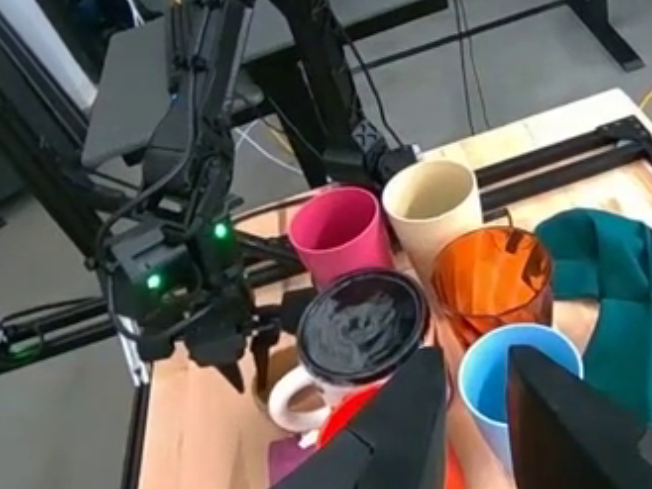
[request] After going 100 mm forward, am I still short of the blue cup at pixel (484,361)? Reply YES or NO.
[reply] YES
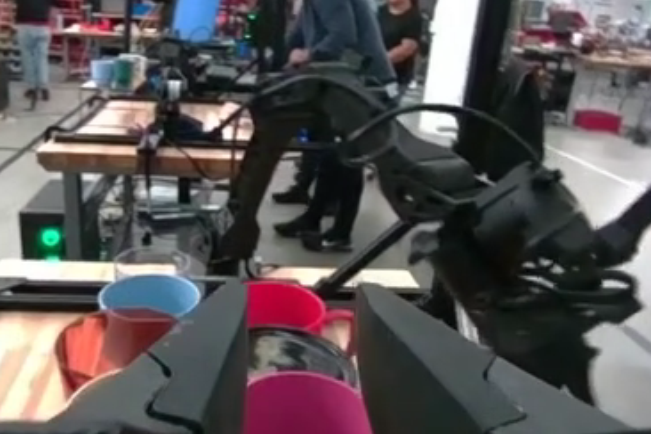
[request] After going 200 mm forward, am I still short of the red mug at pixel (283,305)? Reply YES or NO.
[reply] YES
